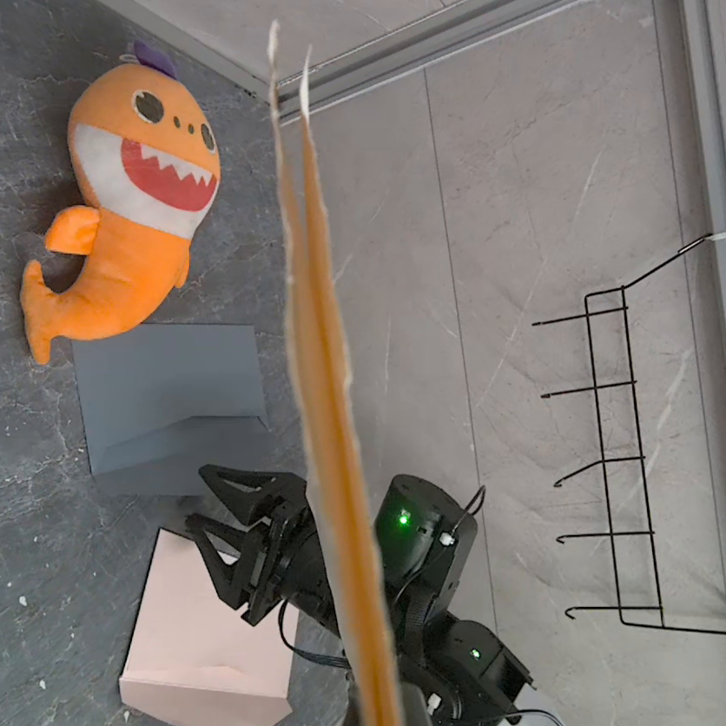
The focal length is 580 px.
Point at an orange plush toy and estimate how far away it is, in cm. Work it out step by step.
Location: (139, 134)
Opposite edges: (89, 339), (170, 60)
Apparent size = √((170 - 89)² + (339 - 60)²) = 291 px
True size ≈ 21.8 cm
Distance from the camera = focal length · true size / apparent size = 580 · 21.8 / 291 = 43.5 cm
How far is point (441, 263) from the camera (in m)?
0.728
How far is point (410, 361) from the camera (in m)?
0.758
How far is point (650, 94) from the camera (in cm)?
60.7
